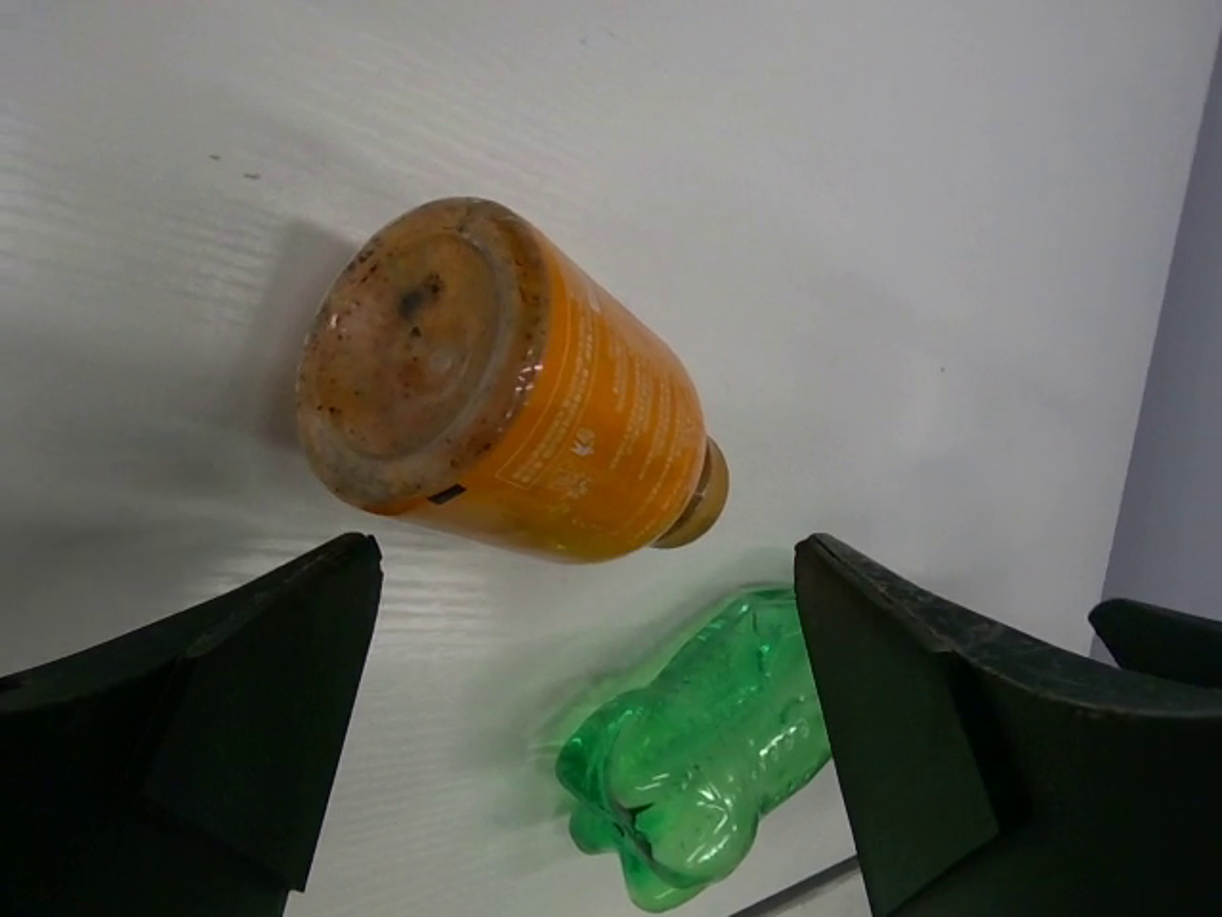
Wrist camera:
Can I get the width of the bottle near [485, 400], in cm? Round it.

I'd say 6 cm.

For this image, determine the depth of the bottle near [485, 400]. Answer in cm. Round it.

Roughly 12 cm.

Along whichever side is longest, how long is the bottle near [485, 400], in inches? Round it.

Around 3 in long.

